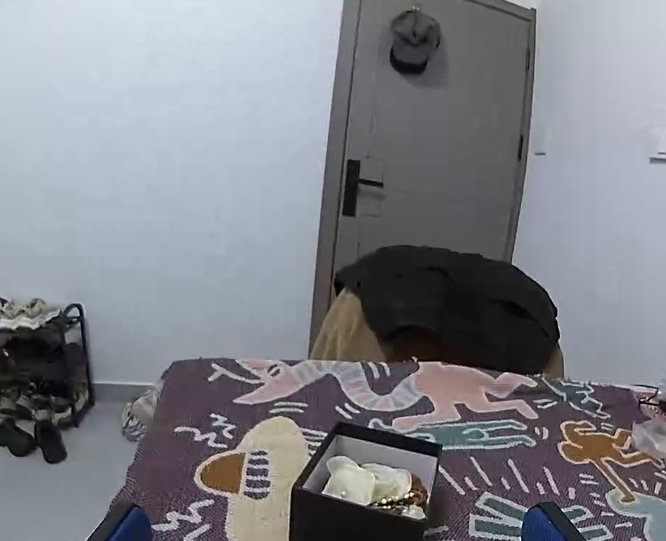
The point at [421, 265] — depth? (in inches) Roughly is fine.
35 inches
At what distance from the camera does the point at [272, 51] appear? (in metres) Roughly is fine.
1.66 metres
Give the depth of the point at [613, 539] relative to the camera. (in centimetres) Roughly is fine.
31 centimetres
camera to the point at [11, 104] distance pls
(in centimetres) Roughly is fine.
151 centimetres
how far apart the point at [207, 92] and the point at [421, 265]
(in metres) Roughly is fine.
1.26 metres
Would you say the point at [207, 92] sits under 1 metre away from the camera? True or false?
false
